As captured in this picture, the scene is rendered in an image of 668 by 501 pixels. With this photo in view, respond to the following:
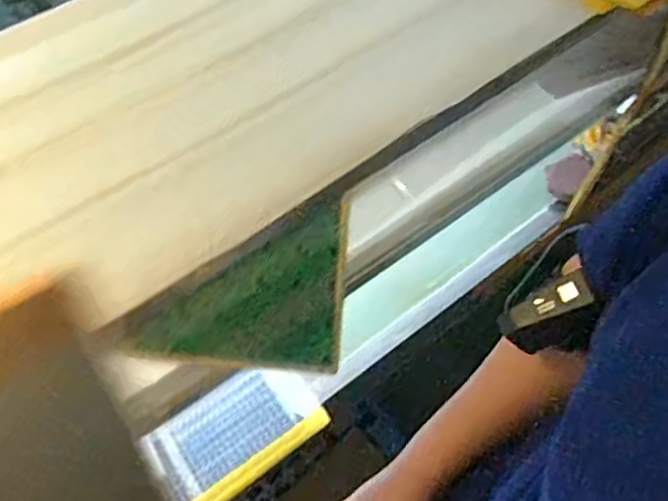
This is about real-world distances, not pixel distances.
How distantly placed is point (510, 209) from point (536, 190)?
5.2cm

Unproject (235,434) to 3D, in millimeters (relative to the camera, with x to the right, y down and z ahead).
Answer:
(-128, 237, 909)

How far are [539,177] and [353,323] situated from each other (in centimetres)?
38.0

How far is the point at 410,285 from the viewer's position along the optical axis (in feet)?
3.50

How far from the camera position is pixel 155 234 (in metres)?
0.48

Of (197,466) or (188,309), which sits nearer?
(188,309)

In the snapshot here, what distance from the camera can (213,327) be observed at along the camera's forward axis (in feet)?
2.17

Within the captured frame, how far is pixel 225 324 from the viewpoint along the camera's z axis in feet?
2.18

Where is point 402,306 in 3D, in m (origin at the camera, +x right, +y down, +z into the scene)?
(0.108, 0.085, 1.054)

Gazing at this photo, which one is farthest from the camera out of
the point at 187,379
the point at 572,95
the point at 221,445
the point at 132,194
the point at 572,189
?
the point at 572,189

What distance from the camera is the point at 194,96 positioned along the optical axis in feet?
1.87

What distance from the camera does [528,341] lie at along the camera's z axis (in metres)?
0.48

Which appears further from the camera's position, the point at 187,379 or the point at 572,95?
the point at 572,95

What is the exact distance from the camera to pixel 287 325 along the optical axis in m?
0.66

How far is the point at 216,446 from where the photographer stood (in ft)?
2.95

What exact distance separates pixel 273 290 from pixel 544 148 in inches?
15.00

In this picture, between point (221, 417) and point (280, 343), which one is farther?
point (221, 417)

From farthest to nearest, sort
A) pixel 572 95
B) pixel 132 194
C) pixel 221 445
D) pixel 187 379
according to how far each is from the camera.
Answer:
pixel 221 445, pixel 572 95, pixel 187 379, pixel 132 194

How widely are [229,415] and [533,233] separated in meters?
0.55

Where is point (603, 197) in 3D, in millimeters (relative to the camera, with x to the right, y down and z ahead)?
(427, -84, 1049)

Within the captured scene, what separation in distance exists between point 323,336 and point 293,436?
288 mm

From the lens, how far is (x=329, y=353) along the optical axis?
646 millimetres

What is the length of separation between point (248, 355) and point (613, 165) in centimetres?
67.8
